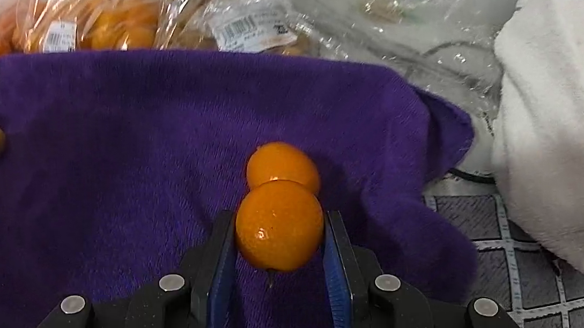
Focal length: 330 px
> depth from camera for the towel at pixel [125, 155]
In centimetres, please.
18 centimetres
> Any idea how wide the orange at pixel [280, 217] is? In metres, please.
0.03 metres
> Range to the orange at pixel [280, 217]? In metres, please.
0.10 metres
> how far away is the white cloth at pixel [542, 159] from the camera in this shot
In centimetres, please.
13 centimetres
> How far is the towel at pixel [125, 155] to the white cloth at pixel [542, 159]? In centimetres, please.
23 centimetres
